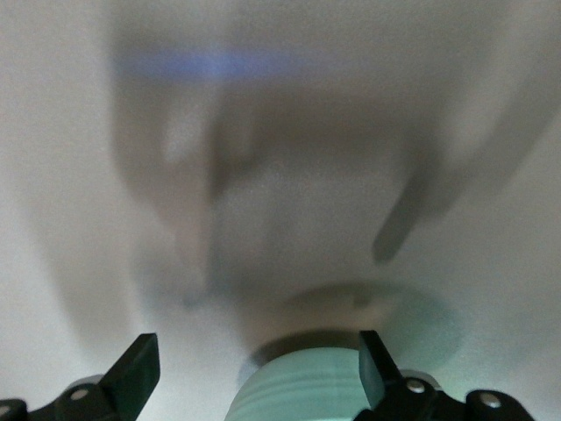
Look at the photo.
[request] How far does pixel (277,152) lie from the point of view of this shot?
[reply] 129 mm
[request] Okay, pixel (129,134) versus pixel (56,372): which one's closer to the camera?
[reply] Pixel (129,134)
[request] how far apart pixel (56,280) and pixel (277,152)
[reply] 136 mm
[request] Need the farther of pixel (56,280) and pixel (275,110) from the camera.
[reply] Pixel (56,280)
